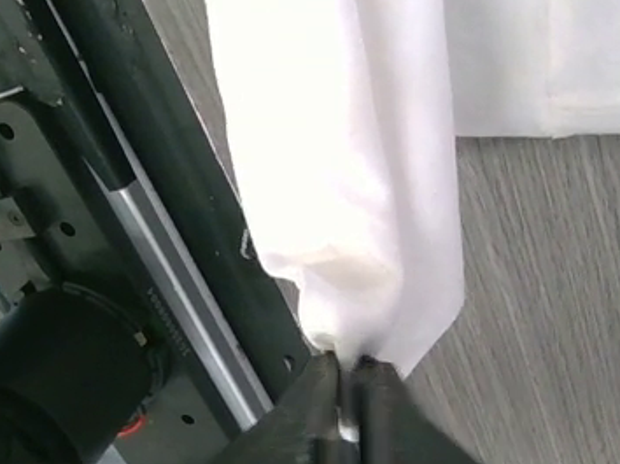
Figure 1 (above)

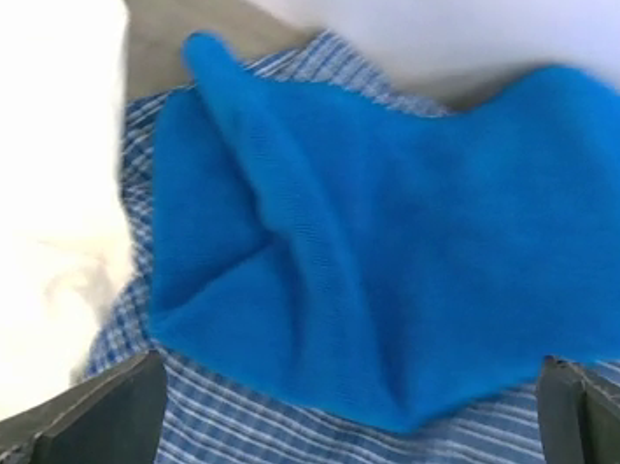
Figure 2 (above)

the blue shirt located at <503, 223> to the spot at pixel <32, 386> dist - 18.2cm
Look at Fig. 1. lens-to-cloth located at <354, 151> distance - 14.3cm
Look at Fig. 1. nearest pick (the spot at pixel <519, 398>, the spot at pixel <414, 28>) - the spot at pixel <414, 28>
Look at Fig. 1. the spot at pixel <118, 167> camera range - 25.7cm
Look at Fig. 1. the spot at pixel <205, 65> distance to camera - 21.9cm
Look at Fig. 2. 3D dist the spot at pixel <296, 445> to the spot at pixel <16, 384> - 10.2cm
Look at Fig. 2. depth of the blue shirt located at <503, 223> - 25.8cm
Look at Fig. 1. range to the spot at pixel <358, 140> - 14.3cm
